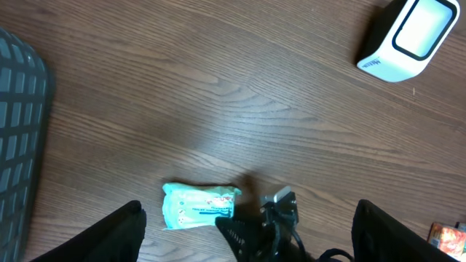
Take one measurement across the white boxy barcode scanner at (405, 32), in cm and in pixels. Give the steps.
Real size ≈ 10.4 cm
Edge pixels: (380, 15), (435, 53)
Apparent size = √((435 − 380)² + (53 − 15)²) = 67 px
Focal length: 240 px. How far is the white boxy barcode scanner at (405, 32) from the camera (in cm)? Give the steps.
Distance from the camera = focal length × real size ÷ apparent size = 240 × 10.4 ÷ 67 = 37.3 cm
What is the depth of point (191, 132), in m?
0.38
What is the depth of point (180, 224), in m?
0.37
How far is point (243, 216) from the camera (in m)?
0.41
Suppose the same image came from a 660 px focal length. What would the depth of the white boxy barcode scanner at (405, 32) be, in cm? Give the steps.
Distance from the camera = focal length × real size ÷ apparent size = 660 × 10.4 ÷ 67 = 102.4 cm
